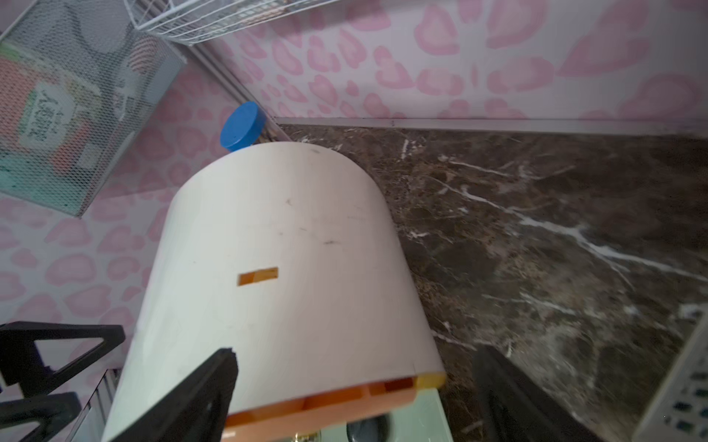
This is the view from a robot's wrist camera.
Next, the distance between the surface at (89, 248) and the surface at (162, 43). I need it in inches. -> 17.0
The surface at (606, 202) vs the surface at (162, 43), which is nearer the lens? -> surface at (606, 202)
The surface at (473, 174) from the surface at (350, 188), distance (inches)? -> 9.5
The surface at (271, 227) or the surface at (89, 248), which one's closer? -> surface at (271, 227)
